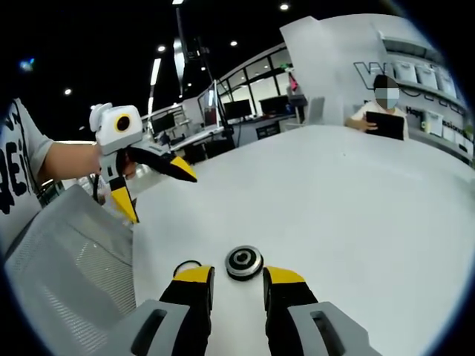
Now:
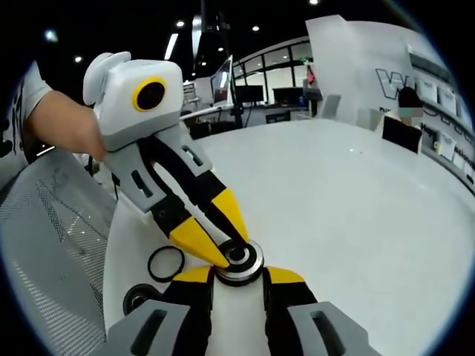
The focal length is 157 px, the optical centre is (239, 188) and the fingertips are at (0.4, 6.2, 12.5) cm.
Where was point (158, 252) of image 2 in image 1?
[180, 266]
